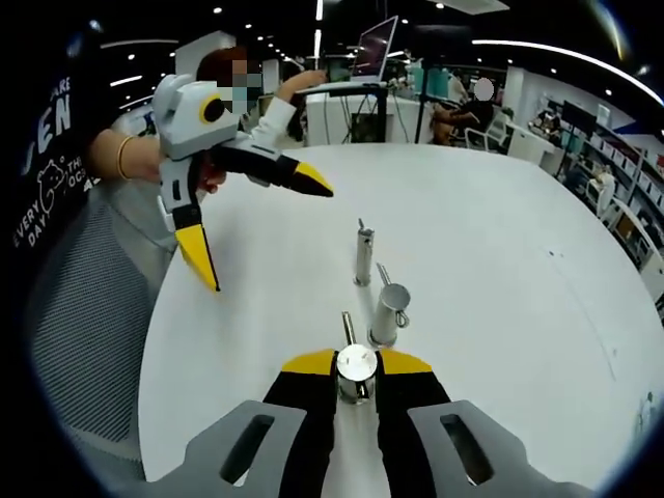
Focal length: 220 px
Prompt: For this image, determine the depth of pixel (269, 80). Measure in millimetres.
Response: 3512

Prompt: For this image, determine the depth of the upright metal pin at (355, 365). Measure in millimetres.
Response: 96

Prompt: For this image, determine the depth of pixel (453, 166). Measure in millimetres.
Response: 458

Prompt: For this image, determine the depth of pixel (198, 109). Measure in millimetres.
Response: 117

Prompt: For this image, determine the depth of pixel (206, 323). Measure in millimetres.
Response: 179

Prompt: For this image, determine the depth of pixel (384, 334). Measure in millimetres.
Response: 154

